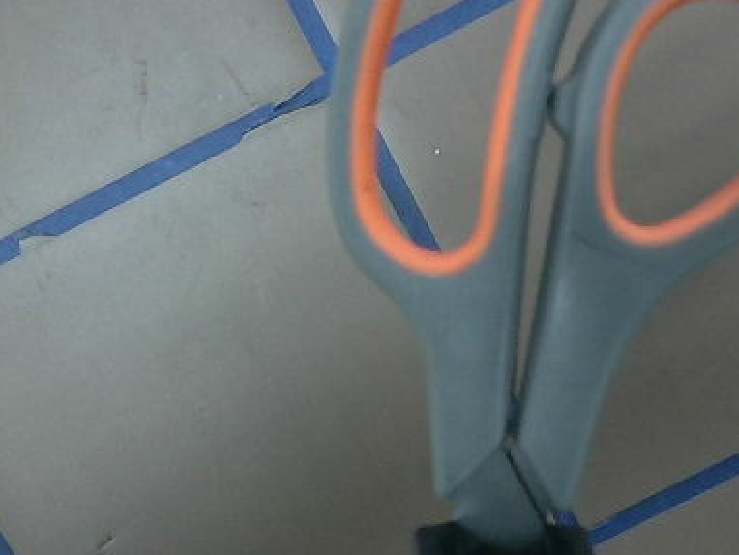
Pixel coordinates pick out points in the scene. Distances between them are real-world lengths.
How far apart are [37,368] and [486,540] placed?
31.3 cm

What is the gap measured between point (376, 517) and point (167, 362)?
119 mm

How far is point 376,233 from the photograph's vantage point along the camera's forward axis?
0.147 meters

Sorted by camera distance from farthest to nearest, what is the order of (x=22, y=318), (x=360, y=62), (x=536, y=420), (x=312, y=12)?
(x=22, y=318) > (x=312, y=12) > (x=360, y=62) > (x=536, y=420)

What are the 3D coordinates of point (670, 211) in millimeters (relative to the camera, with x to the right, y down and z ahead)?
(133, -29, 388)

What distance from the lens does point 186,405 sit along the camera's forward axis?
0.413 meters

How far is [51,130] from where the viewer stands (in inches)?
15.69

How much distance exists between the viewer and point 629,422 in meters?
0.403

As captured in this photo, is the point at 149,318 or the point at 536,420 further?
the point at 149,318

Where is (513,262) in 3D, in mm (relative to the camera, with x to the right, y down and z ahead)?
(23, -2, 140)

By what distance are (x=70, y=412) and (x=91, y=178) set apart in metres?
0.106

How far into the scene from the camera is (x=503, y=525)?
0.149m

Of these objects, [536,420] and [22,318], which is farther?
[22,318]

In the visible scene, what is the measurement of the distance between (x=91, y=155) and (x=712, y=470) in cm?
31.3

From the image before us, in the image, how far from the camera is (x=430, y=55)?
0.385m

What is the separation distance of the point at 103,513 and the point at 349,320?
145mm

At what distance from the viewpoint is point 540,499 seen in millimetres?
148

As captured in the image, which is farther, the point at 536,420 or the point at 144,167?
the point at 144,167

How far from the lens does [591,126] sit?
135 mm

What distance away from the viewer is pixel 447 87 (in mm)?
386

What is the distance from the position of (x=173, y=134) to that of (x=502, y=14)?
0.152 metres

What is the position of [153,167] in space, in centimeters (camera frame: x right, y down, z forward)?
(-9.4, -4.8, 39.8)

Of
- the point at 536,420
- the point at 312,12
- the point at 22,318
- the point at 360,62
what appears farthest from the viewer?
the point at 22,318
